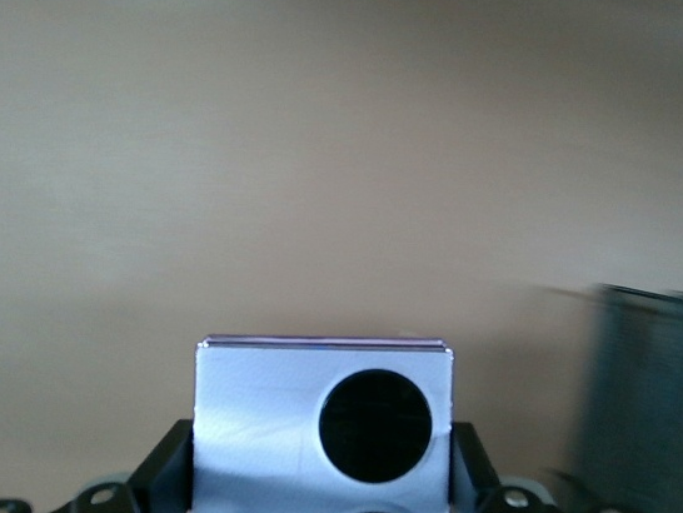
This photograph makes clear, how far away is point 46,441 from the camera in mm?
295

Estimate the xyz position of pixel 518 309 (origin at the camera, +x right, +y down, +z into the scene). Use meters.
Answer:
(0.122, 0.037, 0.327)

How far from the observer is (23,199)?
0.968 feet

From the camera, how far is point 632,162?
337 mm

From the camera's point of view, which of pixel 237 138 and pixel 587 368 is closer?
pixel 237 138

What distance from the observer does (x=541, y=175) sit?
32.9 centimetres

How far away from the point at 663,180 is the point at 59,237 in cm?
40.8

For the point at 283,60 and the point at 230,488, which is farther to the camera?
the point at 283,60

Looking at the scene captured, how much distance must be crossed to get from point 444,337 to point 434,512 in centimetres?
19.1

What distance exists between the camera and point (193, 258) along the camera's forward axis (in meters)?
0.305

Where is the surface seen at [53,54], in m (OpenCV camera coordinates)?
(-0.173, -0.121, 0.297)

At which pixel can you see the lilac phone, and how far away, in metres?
[322, 451], 0.138 metres

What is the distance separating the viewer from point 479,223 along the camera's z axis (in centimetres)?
32.4

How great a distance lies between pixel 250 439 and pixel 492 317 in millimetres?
226

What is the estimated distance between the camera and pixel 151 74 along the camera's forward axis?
0.303m

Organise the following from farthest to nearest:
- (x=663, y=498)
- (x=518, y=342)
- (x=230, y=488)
(x=518, y=342), (x=663, y=498), (x=230, y=488)

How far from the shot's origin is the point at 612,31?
1.101 ft

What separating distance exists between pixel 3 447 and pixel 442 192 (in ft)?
1.025
